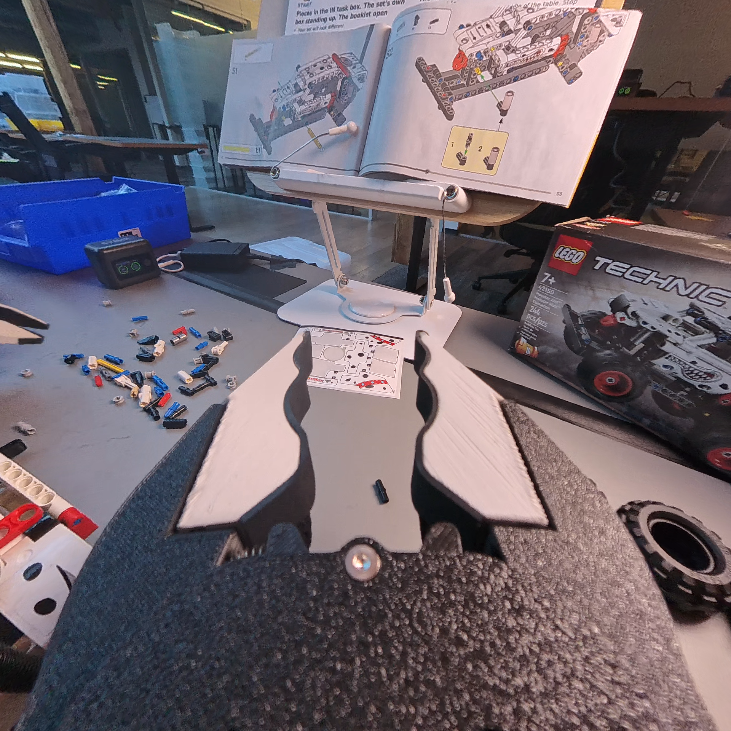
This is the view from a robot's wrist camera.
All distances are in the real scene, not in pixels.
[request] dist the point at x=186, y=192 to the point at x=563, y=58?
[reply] 619.9 centimetres
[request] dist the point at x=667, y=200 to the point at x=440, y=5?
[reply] 361.5 centimetres
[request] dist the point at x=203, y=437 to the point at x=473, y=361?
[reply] 31.6 centimetres
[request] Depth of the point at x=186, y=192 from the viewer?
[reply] 496.8 centimetres
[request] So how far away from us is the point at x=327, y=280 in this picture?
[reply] 51.2 centimetres
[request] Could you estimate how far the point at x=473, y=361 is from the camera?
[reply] 34.9 centimetres
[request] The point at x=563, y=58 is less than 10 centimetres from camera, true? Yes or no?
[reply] no
